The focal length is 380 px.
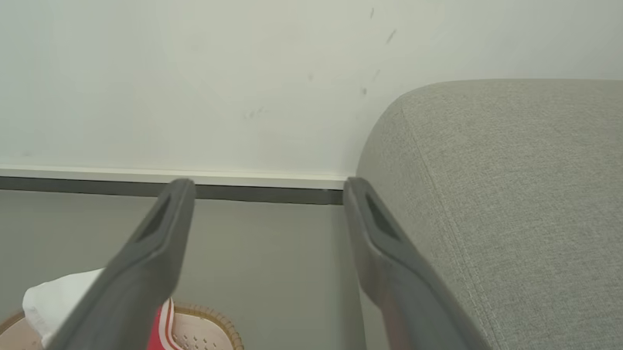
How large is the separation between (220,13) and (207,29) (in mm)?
35

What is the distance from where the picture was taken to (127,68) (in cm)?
62.2

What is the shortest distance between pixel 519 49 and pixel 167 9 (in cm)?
54.2

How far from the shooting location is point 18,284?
1.969ft

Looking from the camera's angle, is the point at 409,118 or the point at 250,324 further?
the point at 250,324

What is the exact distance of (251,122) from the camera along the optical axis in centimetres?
67.4

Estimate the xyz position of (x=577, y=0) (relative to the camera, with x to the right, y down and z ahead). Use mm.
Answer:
(376, -247, 545)

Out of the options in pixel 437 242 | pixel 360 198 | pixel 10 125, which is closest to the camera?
pixel 360 198

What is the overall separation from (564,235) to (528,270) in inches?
1.51

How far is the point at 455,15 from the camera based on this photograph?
0.563 metres

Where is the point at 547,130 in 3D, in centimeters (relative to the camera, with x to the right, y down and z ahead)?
(21.5, -4.0, 35.4)

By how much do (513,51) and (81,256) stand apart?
0.810m

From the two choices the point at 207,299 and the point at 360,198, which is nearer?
the point at 360,198

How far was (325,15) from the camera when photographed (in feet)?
1.860

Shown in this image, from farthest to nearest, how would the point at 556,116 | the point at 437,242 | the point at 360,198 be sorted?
1. the point at 556,116
2. the point at 437,242
3. the point at 360,198

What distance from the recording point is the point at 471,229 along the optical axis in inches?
11.38

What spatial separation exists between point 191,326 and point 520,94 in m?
0.457

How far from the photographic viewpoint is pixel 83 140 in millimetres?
706

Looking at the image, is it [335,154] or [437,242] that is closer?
[437,242]

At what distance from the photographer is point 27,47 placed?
0.602 m

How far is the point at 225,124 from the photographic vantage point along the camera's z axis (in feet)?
2.228

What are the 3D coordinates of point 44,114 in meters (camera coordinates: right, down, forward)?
(-0.513, -0.117, 0.677)

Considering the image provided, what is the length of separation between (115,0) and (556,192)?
0.627 m
